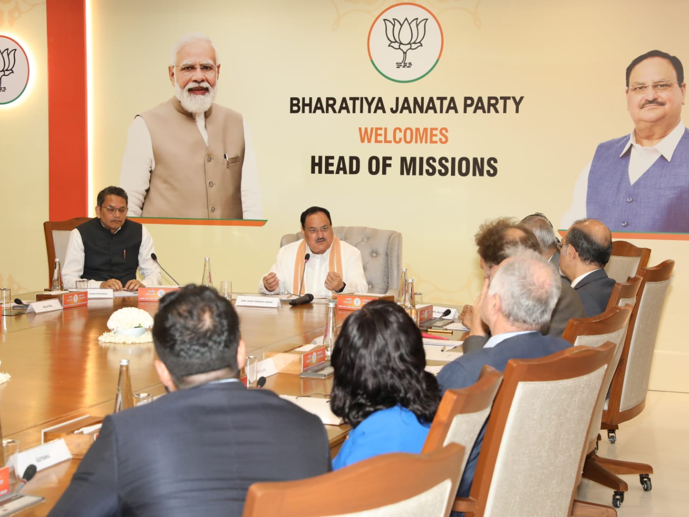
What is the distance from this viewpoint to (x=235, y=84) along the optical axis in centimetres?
637

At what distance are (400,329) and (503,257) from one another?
142 cm

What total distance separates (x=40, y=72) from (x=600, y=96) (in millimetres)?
4675

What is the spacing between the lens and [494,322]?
2330 mm

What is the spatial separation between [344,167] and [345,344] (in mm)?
4494

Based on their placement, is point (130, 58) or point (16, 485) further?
point (130, 58)

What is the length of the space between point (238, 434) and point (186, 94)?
18.1 feet

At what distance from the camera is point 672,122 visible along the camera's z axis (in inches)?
219

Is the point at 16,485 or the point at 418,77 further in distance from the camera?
the point at 418,77

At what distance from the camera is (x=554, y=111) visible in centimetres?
579

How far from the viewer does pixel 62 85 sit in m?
6.59

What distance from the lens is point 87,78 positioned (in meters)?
6.62

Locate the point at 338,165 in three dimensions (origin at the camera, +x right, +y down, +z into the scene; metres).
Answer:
(-0.05, -0.76, 6.22)

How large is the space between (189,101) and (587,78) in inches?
126

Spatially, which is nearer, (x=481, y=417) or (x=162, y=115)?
(x=481, y=417)

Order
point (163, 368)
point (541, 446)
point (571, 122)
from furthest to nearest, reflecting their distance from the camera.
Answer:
point (571, 122) → point (541, 446) → point (163, 368)

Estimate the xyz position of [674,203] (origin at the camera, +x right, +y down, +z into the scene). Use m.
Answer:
(2.40, -0.40, 5.58)

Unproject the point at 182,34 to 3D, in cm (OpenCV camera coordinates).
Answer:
(-137, -189, 643)

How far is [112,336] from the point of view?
3.17m

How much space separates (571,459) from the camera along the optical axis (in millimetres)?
1918

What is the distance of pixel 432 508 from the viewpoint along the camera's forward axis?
3.60 ft

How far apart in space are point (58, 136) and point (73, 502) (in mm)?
5900

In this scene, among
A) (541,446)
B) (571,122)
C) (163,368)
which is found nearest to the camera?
(163,368)
